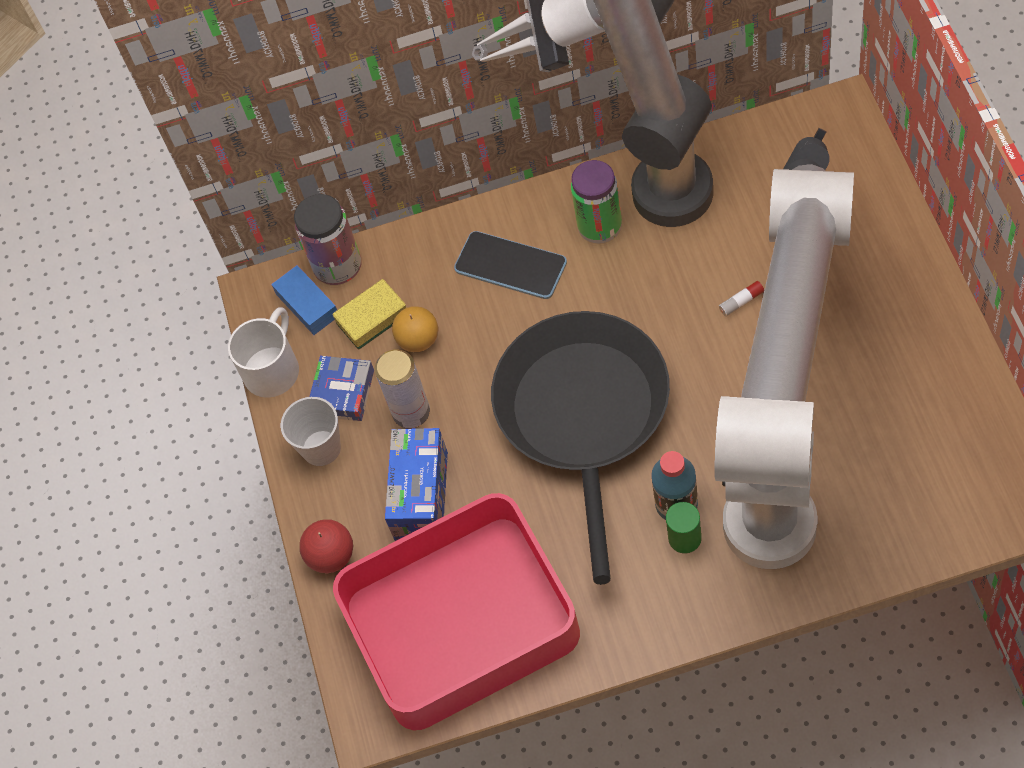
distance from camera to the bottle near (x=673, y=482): 2.28 metres
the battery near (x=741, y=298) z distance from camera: 2.49 metres
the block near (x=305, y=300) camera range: 2.57 metres
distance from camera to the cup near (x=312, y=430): 2.49 metres
